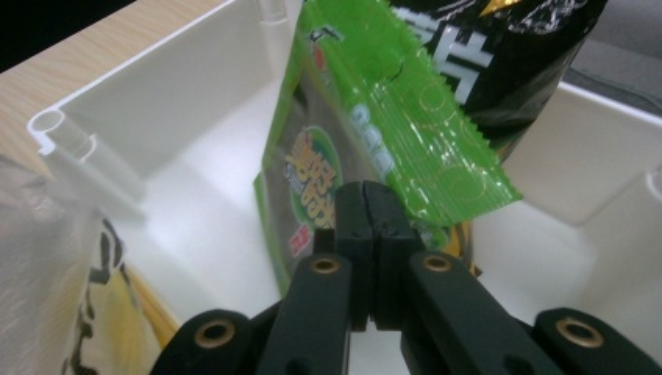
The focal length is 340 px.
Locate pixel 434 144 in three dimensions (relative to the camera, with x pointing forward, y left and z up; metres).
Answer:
(0.086, -0.027, 0.011)

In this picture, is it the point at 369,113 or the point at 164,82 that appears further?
the point at 164,82

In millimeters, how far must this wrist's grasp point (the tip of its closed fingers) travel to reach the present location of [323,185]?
28

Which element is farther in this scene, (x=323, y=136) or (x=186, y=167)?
(x=186, y=167)

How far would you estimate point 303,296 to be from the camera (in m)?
0.061

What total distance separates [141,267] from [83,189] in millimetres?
57

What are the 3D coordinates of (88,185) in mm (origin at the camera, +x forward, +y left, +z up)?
(196, 141, 2)

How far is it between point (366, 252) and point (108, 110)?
20.8 cm

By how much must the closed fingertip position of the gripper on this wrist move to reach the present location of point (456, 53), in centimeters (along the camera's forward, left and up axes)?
(0.2, -3.4, 5.2)

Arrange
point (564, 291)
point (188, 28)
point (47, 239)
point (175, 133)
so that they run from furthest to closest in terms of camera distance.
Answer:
point (175, 133) → point (188, 28) → point (564, 291) → point (47, 239)

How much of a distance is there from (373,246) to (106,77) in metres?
0.205

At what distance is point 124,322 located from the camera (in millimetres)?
142

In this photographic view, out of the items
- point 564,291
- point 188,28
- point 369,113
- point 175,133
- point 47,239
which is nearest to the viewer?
point 369,113

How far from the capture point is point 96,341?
0.124 metres

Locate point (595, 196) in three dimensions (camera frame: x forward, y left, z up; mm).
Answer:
(192, -151, -5)

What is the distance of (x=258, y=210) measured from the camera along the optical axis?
9.13 inches

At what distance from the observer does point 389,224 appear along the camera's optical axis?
0.078 m

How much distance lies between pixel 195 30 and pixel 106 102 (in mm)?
75

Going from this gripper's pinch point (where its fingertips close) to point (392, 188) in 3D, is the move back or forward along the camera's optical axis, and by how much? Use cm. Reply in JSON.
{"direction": "back", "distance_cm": 2.2}

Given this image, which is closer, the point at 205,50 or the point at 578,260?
the point at 578,260

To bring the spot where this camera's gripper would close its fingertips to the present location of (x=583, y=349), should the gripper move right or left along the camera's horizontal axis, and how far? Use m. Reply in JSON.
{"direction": "right", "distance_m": 0.029}

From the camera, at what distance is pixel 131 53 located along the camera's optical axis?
1.160 ft

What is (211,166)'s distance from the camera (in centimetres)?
25.7

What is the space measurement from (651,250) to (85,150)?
298 mm

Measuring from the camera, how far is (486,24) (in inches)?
4.25

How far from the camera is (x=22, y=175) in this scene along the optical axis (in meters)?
0.135
